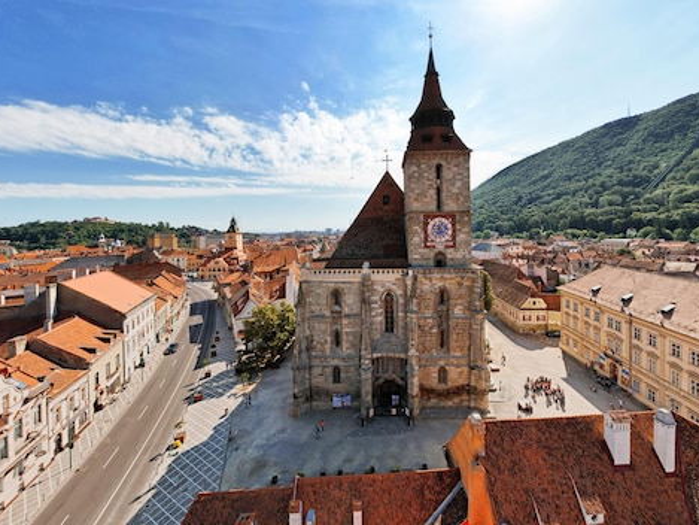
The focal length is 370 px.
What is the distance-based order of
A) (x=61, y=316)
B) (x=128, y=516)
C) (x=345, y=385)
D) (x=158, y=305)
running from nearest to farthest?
(x=128, y=516) < (x=345, y=385) < (x=61, y=316) < (x=158, y=305)

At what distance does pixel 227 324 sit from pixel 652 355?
61.3 meters

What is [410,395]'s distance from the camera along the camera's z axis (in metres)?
32.8

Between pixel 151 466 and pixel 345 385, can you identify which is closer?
pixel 151 466

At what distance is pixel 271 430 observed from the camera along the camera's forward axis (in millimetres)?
33117

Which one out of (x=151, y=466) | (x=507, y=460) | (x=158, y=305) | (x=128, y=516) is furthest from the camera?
(x=158, y=305)

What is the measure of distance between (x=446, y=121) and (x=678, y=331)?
27.7 metres

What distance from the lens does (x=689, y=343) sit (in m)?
28.6

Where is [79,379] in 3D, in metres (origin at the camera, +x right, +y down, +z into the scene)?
(-22.91, 10.08, 34.67)

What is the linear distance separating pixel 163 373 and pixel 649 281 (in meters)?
56.6

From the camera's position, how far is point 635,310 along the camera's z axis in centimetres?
3510

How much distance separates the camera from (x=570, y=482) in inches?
536

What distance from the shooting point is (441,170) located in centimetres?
3429

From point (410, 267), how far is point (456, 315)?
621 centimetres

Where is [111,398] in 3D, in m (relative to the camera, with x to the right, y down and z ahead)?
(-23.74, 13.78, 40.37)

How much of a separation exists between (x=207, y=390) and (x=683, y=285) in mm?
49223

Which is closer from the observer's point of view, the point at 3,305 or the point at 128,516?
the point at 128,516

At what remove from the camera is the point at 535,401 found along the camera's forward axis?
35359mm

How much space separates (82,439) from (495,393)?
37.7 metres

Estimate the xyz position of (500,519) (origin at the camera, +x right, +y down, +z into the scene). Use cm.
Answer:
(541, 915, 1284)

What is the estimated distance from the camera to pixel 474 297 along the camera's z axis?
3341cm

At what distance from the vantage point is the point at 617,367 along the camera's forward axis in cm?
3759

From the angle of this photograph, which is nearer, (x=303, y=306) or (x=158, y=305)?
(x=303, y=306)
